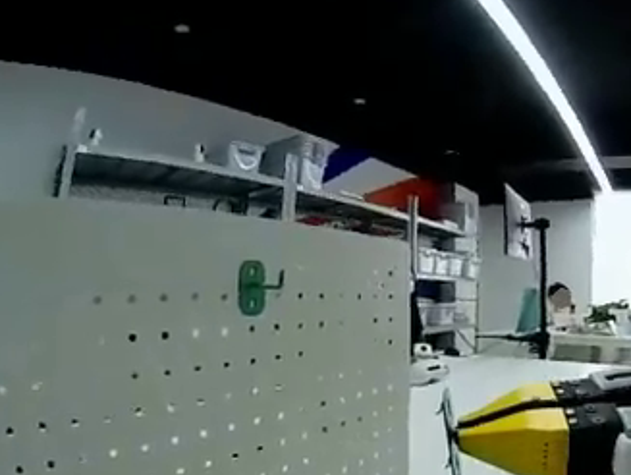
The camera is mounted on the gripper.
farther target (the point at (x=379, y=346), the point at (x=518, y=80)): The point at (x=518, y=80).
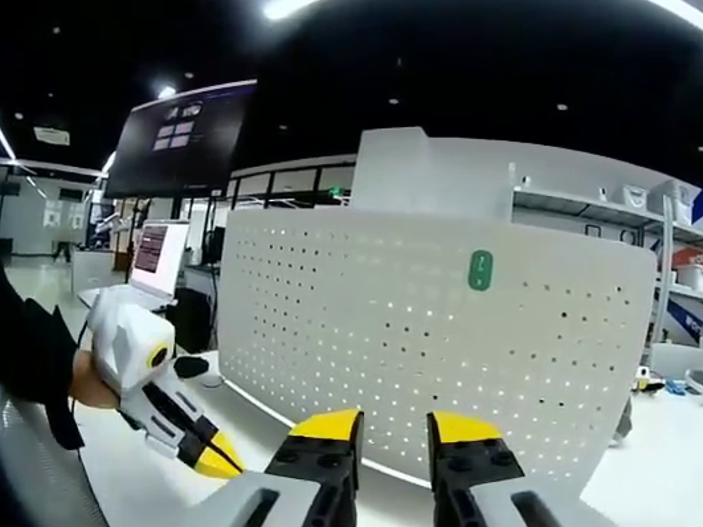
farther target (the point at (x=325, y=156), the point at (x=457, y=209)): The point at (x=325, y=156).
